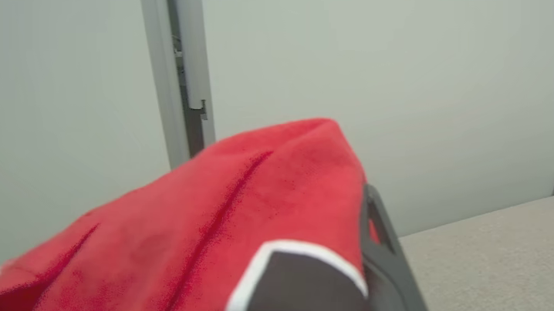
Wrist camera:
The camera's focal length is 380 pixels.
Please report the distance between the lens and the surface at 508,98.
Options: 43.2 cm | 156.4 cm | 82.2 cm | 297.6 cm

82.2 cm

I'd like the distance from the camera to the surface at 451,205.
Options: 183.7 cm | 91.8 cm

91.8 cm

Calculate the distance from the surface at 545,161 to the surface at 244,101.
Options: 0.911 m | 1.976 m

0.911 m

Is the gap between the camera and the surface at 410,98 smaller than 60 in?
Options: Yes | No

Yes

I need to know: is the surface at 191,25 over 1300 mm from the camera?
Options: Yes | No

No

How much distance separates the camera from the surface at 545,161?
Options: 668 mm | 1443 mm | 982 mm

982 mm

